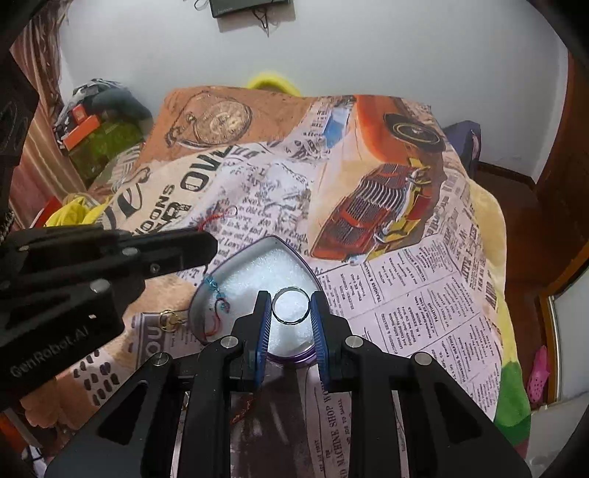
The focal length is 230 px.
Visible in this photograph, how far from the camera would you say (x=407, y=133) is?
39.1 centimetres

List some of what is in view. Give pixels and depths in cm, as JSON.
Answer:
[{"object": "newspaper-print bedspread", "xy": [405, 294], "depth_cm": 16.2}]

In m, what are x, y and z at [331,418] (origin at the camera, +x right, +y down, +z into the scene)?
(0.029, 0.113, 0.113)

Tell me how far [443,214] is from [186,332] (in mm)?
296

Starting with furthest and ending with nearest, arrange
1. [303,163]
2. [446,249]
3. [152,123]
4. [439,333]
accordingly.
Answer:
[152,123] → [303,163] → [446,249] → [439,333]

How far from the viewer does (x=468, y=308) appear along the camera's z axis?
0.14 m

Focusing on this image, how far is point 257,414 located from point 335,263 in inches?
5.48

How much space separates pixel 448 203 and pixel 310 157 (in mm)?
227

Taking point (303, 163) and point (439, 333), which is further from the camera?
point (303, 163)

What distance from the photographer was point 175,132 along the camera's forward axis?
0.43m

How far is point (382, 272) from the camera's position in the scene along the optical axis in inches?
7.13

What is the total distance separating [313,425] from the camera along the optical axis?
11.1cm

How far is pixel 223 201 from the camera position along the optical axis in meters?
0.23

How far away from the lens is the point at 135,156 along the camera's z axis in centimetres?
78.6

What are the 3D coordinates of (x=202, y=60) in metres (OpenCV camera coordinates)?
(-0.495, -1.066, 0.927)

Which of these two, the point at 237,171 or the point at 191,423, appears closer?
the point at 191,423

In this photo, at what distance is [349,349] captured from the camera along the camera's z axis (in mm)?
71

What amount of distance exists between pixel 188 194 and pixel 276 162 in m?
0.11
